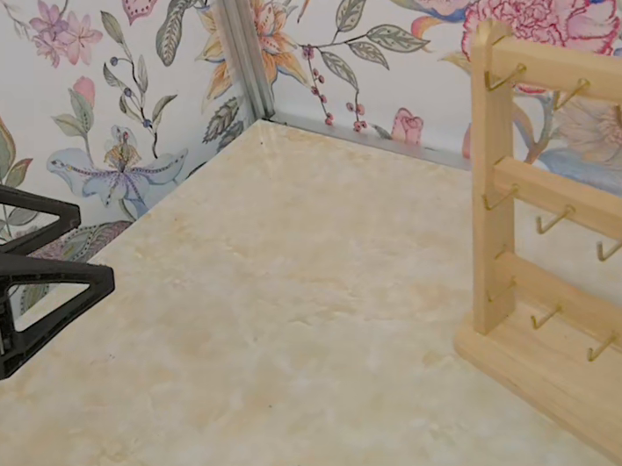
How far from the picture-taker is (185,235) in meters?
0.80

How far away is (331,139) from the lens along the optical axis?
3.045 feet

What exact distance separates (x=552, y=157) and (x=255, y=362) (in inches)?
16.17

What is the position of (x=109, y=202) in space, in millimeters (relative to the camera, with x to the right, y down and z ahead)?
(-312, -45, 860)

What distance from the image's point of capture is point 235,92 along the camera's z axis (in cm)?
99.5

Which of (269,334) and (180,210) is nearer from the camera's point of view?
(269,334)

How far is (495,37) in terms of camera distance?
41.5cm

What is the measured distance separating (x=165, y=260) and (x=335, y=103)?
34.9 centimetres

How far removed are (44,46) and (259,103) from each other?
15.09 inches

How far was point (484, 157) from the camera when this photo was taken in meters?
0.46

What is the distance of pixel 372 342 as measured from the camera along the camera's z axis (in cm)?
60.8

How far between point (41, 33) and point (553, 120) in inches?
24.46

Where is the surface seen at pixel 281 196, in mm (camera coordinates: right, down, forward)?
(-48, -49, 819)

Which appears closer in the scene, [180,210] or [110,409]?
[110,409]

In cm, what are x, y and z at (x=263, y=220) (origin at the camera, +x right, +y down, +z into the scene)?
(-7.0, -1.6, 78.8)

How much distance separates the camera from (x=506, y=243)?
523mm

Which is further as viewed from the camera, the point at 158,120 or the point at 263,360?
the point at 158,120

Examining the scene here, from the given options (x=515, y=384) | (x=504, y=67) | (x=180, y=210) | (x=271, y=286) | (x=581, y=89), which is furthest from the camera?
(x=180, y=210)

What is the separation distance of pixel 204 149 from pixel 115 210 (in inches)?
7.32

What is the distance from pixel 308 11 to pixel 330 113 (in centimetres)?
15.3

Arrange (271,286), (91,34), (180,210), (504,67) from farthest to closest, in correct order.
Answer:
(180,210), (91,34), (271,286), (504,67)

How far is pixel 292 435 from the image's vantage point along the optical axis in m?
0.54

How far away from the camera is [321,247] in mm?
726
